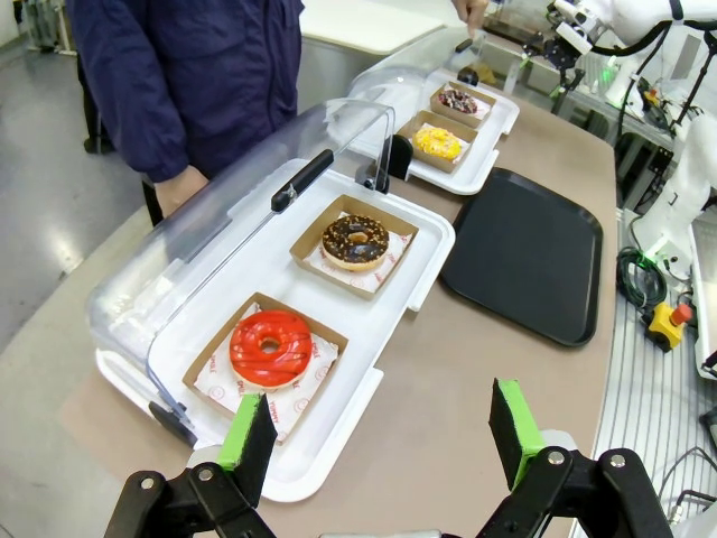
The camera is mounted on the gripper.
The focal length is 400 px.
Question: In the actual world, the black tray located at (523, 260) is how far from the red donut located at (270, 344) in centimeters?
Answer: Roughly 42.0 cm.

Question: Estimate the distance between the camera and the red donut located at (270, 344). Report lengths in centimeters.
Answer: Roughly 44.7 cm from the viewpoint.

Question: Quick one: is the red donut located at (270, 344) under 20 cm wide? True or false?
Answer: True.

